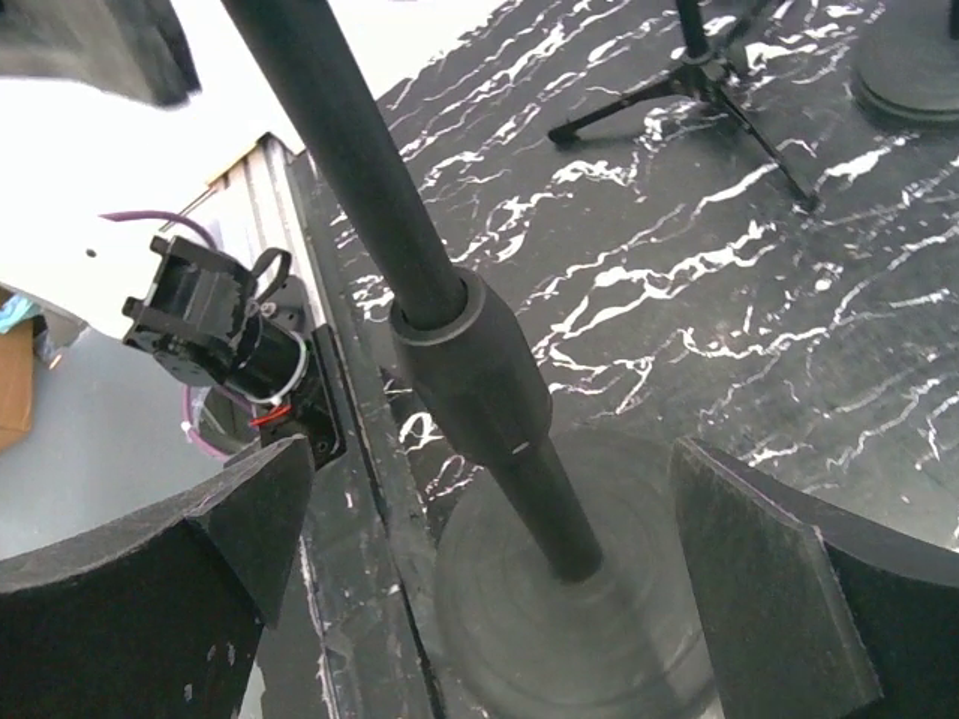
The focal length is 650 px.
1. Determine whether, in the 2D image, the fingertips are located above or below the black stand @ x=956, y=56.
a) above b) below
b
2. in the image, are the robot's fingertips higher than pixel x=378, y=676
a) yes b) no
a
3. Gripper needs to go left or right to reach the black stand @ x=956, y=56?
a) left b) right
b
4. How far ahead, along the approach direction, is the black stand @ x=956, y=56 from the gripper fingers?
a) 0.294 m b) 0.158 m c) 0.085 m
a
